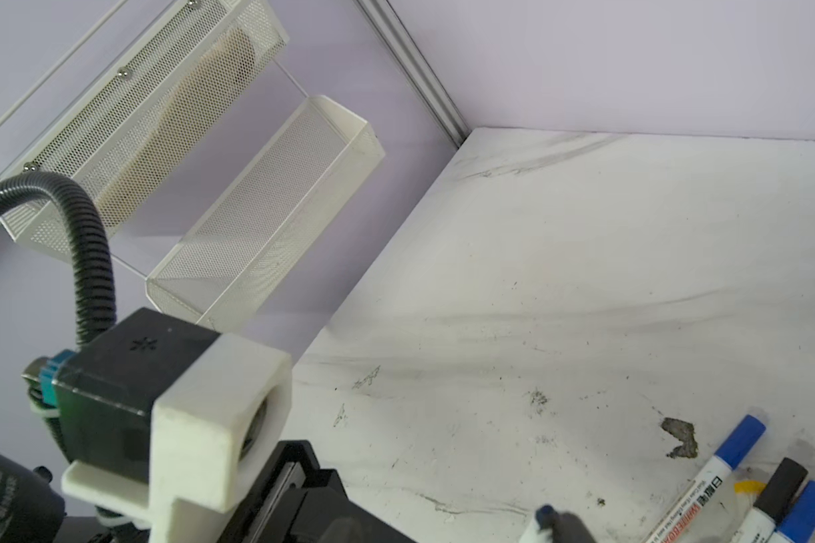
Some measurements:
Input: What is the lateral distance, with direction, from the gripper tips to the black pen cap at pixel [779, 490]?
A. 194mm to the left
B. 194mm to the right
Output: B
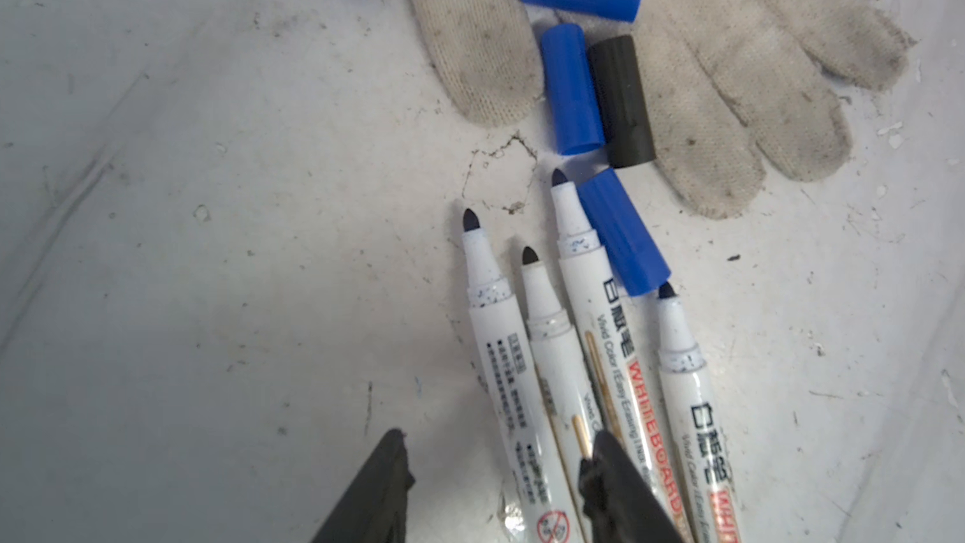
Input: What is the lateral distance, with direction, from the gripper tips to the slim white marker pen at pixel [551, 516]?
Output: 13mm to the right.
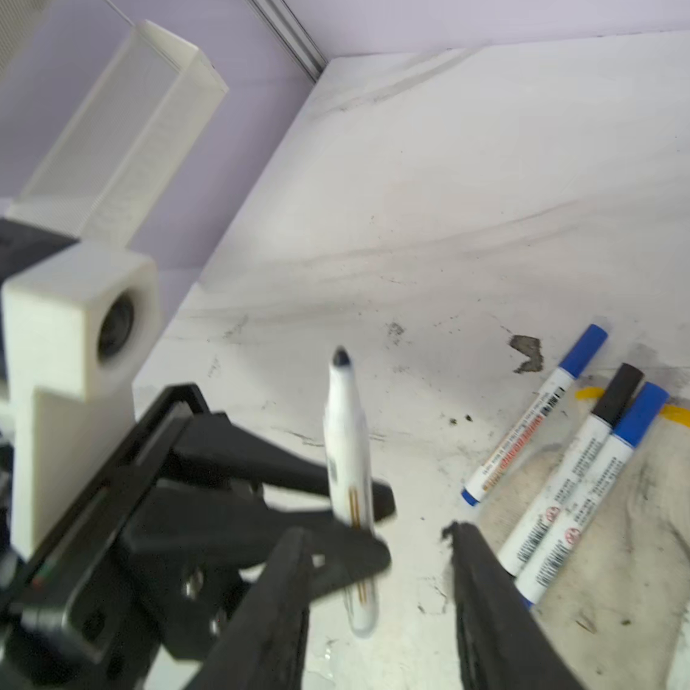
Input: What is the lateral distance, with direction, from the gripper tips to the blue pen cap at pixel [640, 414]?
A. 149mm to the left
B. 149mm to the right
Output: B
